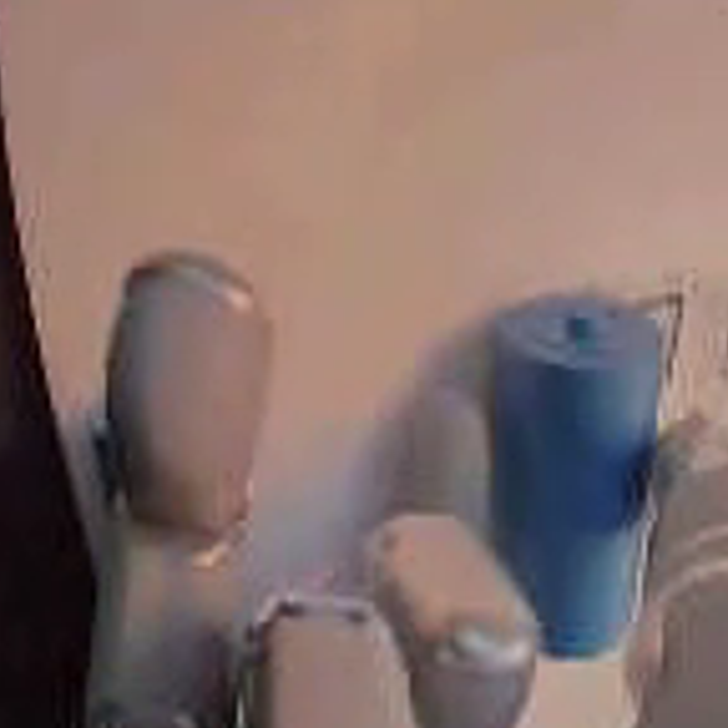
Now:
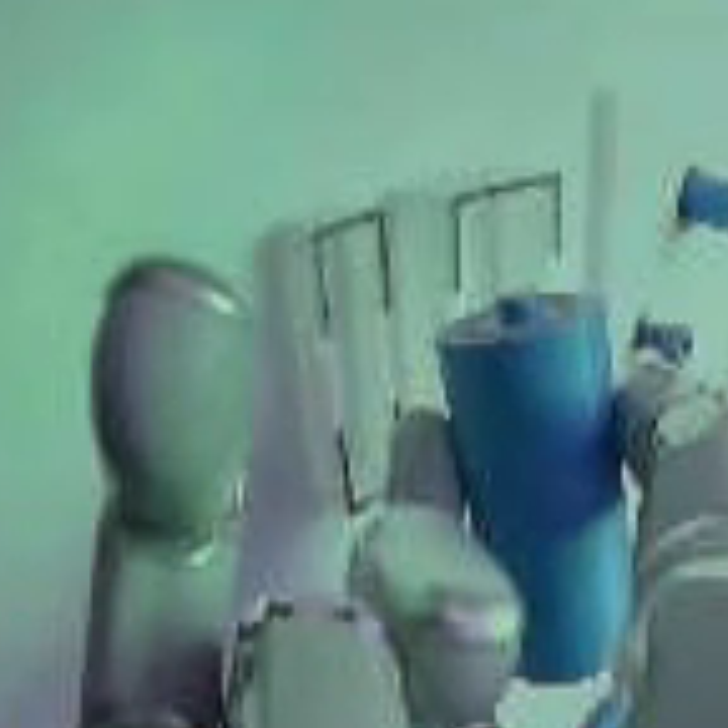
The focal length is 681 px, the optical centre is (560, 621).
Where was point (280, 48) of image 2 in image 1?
[620, 127]
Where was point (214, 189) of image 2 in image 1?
[553, 245]
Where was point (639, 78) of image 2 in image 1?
out of view
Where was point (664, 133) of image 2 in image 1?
out of view
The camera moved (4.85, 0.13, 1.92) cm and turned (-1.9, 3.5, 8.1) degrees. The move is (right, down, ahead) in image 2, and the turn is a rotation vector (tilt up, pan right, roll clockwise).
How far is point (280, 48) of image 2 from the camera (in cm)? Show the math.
Match in image 1: (620, 127)
Lens distortion: too large to triangulate
Estimated depth ~ 11.1 cm
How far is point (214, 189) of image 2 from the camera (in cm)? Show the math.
Match in image 1: (553, 245)
Lens distortion: too large to triangulate
Estimated depth ~ 11.2 cm
